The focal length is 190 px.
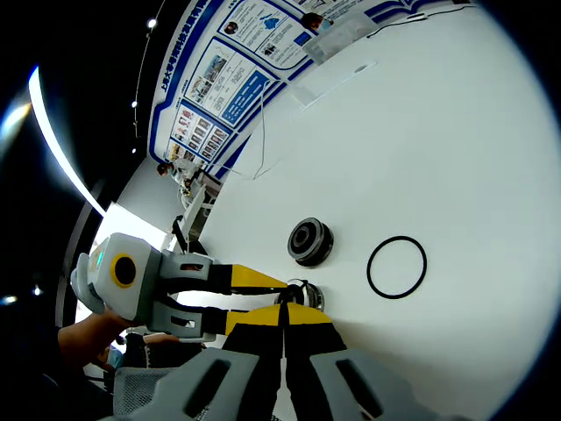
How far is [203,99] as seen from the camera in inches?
84.62

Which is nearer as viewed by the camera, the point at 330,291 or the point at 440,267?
the point at 440,267

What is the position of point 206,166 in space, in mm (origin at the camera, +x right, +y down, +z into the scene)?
(-1571, -1029, 3421)

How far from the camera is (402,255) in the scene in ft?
0.345

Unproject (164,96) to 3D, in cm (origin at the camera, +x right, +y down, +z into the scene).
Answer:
(-194.6, -195.3, 206.7)

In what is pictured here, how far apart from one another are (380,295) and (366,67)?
1.510ft

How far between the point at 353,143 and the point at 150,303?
0.937ft

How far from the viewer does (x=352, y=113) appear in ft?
0.804

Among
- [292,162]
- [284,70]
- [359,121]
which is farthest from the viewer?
[284,70]

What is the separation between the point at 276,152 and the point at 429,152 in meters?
0.359

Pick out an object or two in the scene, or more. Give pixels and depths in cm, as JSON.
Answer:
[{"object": "held wheel", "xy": [303, 295], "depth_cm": 13.2}]

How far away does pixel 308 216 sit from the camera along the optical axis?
0.210m

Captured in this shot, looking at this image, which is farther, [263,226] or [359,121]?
[263,226]

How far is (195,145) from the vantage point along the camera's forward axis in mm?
2998

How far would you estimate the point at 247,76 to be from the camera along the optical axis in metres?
1.809

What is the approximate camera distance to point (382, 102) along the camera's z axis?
19.8cm

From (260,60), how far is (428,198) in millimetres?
2379

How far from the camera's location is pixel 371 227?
0.138 m
